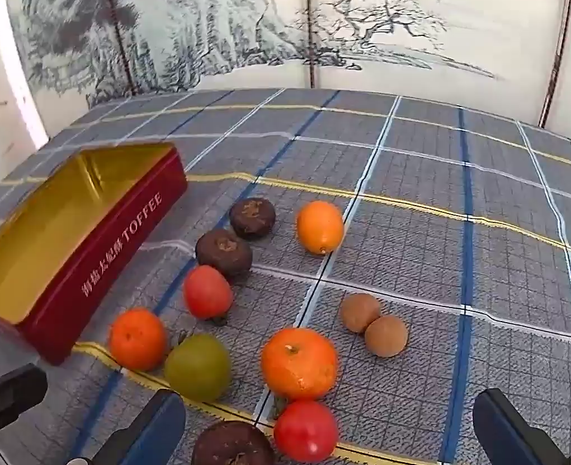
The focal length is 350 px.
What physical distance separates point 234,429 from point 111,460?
0.093 meters

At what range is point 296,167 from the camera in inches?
14.40

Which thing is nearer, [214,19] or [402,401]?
[402,401]

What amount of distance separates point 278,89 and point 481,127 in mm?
355

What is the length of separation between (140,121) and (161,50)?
0.972 feet

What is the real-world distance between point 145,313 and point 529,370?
0.818 ft

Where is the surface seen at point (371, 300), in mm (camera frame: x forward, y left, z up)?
(200, -52, -41)

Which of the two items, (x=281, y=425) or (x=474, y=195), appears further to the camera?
(x=474, y=195)

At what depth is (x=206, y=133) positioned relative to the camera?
47.7 centimetres

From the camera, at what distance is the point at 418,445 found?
0.473 ft

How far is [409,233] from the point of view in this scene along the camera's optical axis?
0.271 meters

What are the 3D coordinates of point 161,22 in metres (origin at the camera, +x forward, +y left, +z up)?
(0.686, 0.310, 0.519)

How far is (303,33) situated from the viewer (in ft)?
2.121

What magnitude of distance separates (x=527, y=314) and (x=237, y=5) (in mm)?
764

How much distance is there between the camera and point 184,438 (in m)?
0.163

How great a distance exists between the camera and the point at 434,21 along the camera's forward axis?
52.4 centimetres

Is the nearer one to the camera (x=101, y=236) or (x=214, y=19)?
(x=101, y=236)

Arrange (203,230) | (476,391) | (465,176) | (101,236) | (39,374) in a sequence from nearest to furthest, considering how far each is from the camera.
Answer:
(39,374) → (476,391) → (101,236) → (203,230) → (465,176)

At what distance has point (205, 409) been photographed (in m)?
0.177

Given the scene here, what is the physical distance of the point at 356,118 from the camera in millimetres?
463

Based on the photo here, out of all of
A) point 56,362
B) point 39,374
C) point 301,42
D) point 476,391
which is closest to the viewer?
point 39,374

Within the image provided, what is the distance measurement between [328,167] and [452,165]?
0.141 metres

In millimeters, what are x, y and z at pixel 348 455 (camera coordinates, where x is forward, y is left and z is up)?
(147, -30, -113)
